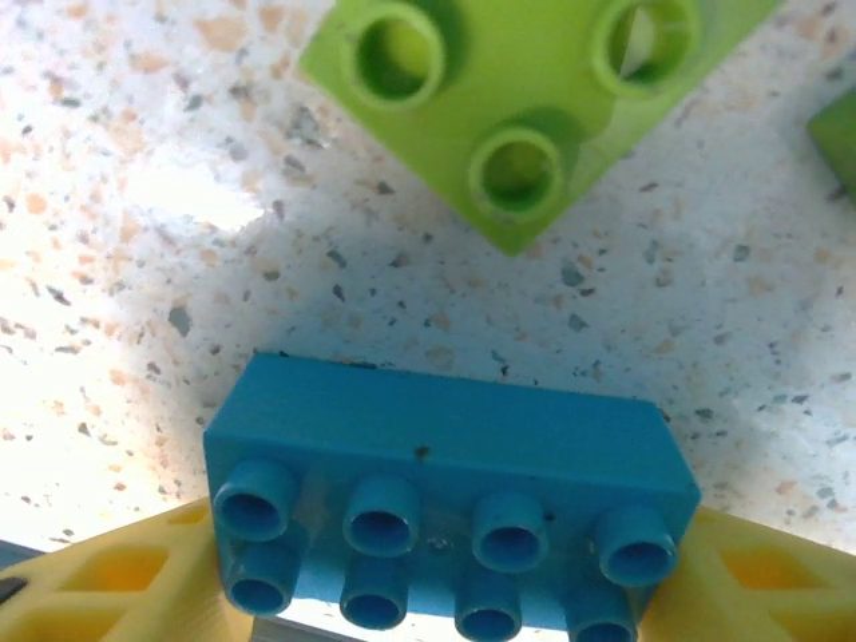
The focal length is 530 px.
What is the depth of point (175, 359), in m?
0.083
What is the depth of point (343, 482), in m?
0.067
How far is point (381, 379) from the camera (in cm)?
7.9
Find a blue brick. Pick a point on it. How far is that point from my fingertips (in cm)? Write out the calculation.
Where the fingertips would meet: pixel (437, 520), depth ~ 9.3 cm
Blue brick: pixel (495, 507), depth ~ 6.4 cm
Forward = object depth - fingertip depth = 6.4 - 9.3 = -2.9 cm
Right of the fingertips ~ 0.7 cm
Down from the fingertips ~ -1.2 cm
Distance = sqrt(forward**2 + right**2 + down**2) = sqrt((-2.9)**2 + 0.7**2 + (-1.2)**2) = 3.2 cm
